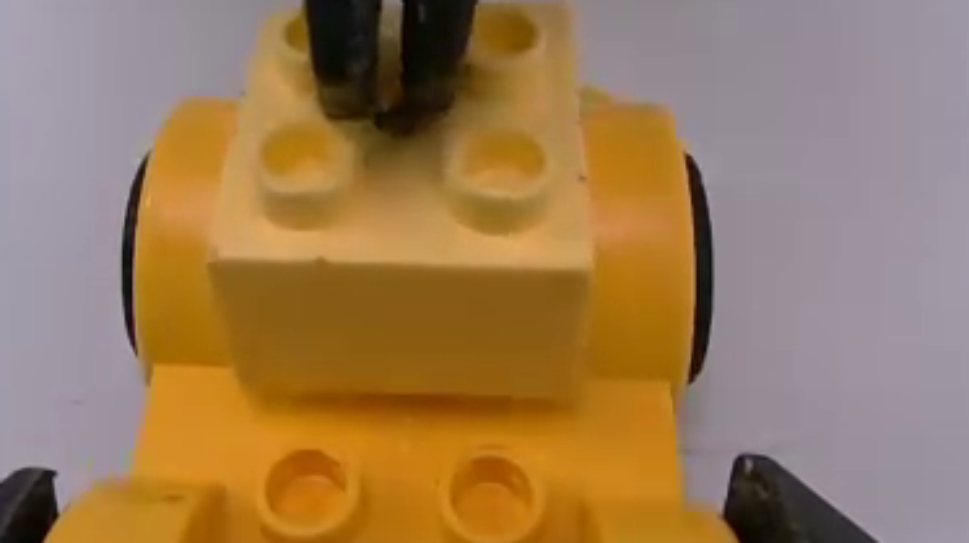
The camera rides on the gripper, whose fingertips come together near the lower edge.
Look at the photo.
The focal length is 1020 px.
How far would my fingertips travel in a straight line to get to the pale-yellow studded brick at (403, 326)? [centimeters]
2.2 centimeters.
